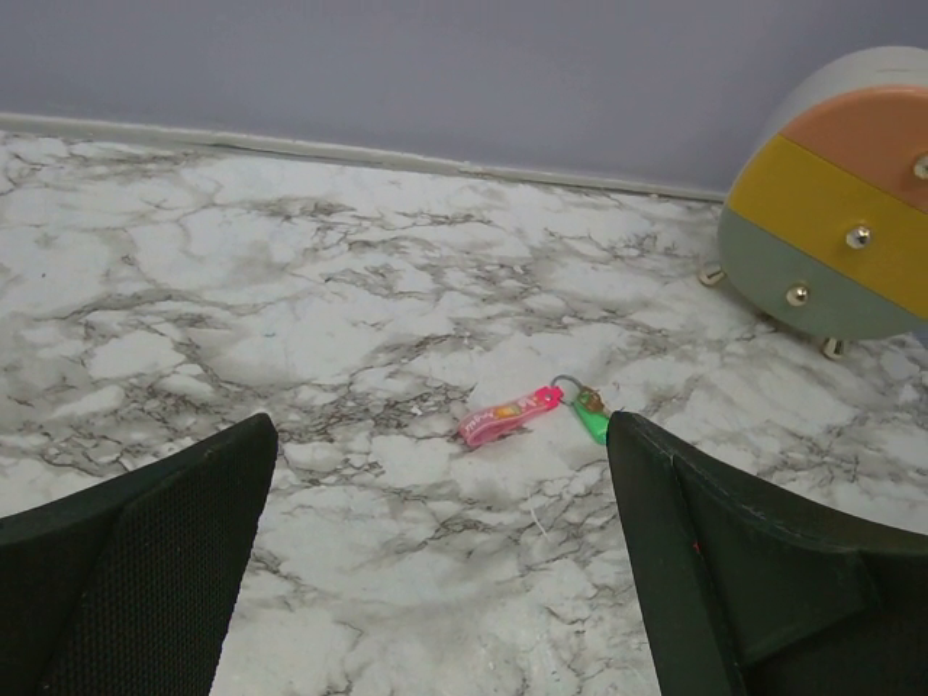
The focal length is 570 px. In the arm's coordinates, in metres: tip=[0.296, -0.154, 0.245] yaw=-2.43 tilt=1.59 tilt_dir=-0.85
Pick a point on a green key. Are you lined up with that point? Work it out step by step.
Green key: at (590, 421)
Spot straight below the gripper: (344, 651)
Gap right in the image ≈ 0.175 m
Gap up in the image ≈ 0.181 m
Image right, in the arm's axes = (cos(yaw), sin(yaw)) = (cos(-2.43), sin(-2.43)) = (-0.757, -0.653)
Image up, in the arm's axes = (-sin(yaw), cos(yaw)) = (0.653, -0.757)
Move = gap right * image right + gap up * image up = 0.175 * (-0.757, -0.653) + 0.181 * (0.653, -0.757) = (-0.014, -0.251) m
Target = tip + move = (0.296, -0.154) + (-0.014, -0.251) = (0.282, -0.405) m
Length of the move = sqrt((-0.014)^2 + (-0.251)^2) = 0.251 m
Lined up (within 0.02 m)? 0.251 >= 0.02, so no
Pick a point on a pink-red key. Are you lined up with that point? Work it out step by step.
Pink-red key: at (508, 415)
Spot straight below the gripper: (344, 651)
Gap right in the image ≈ 0.101 m
Gap up in the image ≈ 0.171 m
Image right, in the arm's axes = (cos(yaw), sin(yaw)) = (cos(-2.43), sin(-2.43)) = (-0.757, -0.653)
Image up, in the arm's axes = (-sin(yaw), cos(yaw)) = (0.653, -0.757)
Move = gap right * image right + gap up * image up = 0.101 * (-0.757, -0.653) + 0.171 * (0.653, -0.757) = (0.035, -0.195) m
Target = tip + move = (0.296, -0.154) + (0.035, -0.195) = (0.331, -0.349) m
Length of the move = sqrt(0.035^2 + (-0.195)^2) = 0.198 m
Lined up (within 0.02 m)? 0.198 >= 0.02, so no
